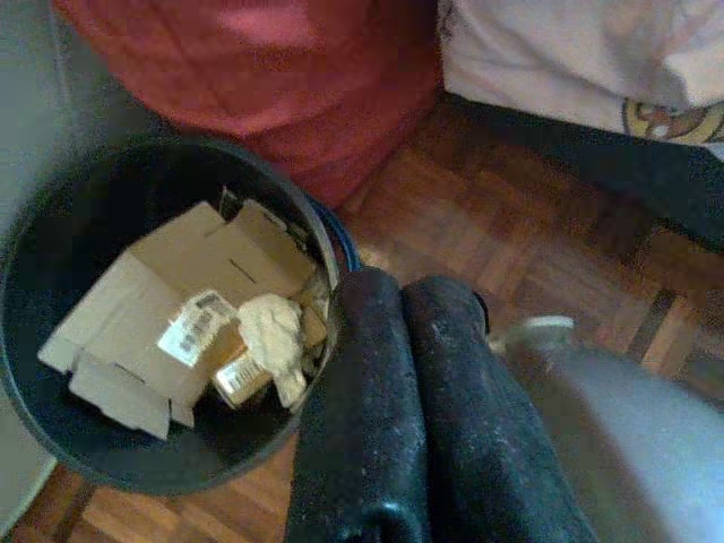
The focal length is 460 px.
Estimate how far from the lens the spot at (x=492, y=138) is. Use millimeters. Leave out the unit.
675

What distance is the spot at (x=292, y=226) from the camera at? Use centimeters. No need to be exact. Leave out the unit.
46

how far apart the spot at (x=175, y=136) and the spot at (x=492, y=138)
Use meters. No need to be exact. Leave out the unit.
0.46

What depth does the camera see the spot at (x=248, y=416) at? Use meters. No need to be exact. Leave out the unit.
0.47

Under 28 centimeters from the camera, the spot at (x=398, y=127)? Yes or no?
no

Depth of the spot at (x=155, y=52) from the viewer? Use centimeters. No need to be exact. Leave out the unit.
29

